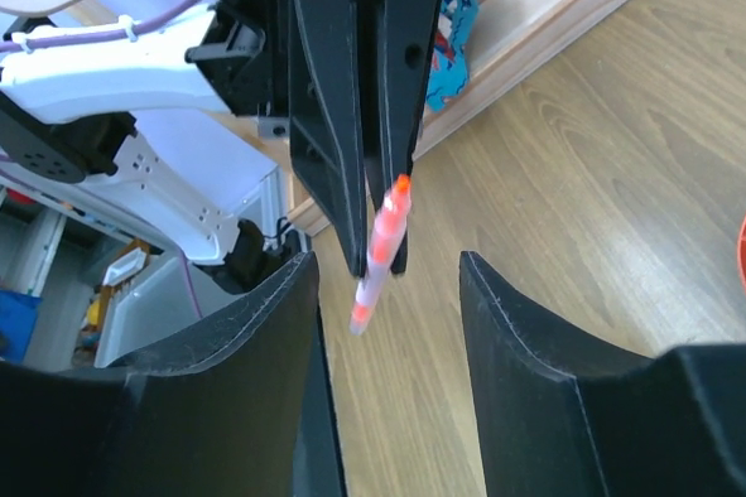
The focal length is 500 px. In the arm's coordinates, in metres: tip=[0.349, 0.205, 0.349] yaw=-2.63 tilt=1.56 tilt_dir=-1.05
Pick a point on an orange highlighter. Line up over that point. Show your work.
Orange highlighter: at (391, 218)
Spot straight below the gripper: (654, 460)
Gap right in the image ≈ -0.001 m
Gap up in the image ≈ 0.020 m
Image right, in the arm's axes = (cos(yaw), sin(yaw)) = (cos(-2.63), sin(-2.63)) = (-0.872, -0.490)
Image up, in the arm's axes = (-sin(yaw), cos(yaw)) = (0.490, -0.872)
Move = gap right × image right + gap up × image up = -0.001 × (-0.872, -0.490) + 0.020 × (0.490, -0.872) = (0.011, -0.017) m
Goal = tip + move = (0.349, 0.205) + (0.011, -0.017) = (0.360, 0.188) m
Distance to move = √(0.011² + (-0.017)²) = 0.02025 m
Lined up already (within 0.02 m)? 0.02025 ≥ 0.02, so no
